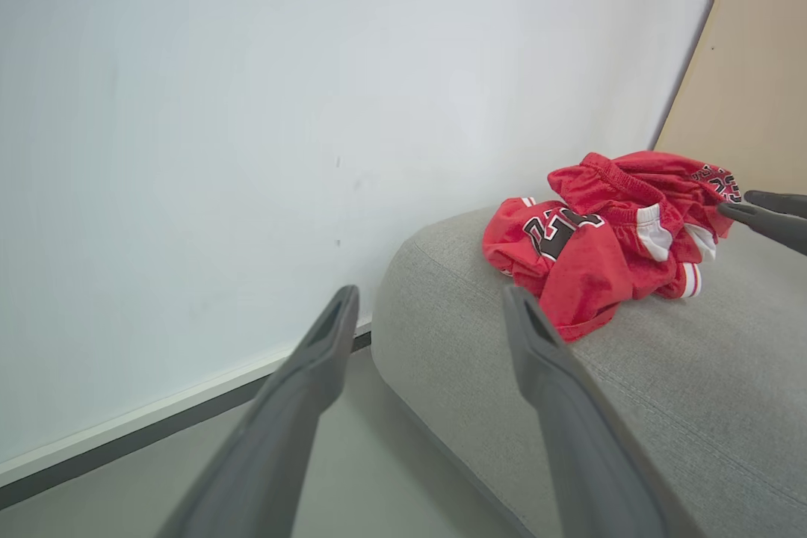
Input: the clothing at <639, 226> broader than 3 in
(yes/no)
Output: Yes
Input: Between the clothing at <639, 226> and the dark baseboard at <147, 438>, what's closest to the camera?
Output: The clothing is closest.
